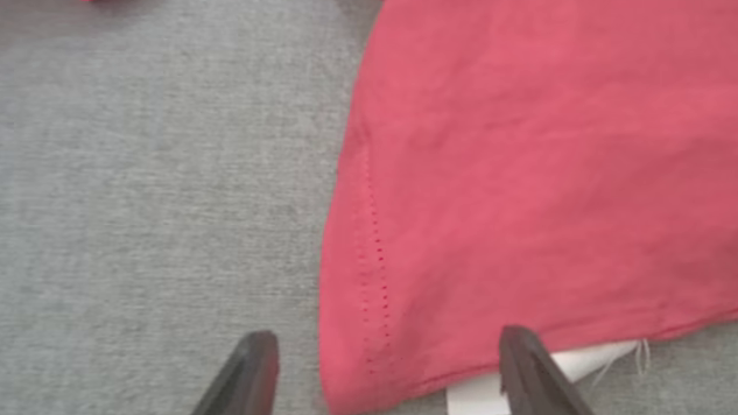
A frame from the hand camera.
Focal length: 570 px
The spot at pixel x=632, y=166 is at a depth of 144 millimeters.
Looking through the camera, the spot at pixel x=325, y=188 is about 166 millimeters away.
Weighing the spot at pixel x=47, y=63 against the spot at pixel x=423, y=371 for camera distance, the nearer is the spot at pixel x=423, y=371.
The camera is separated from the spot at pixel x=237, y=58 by 193 millimeters.
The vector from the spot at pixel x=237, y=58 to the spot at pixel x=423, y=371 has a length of 119 millimeters.
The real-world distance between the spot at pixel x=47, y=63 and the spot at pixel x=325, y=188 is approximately 103 millimeters.
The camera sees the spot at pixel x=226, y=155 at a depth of 172 millimeters.
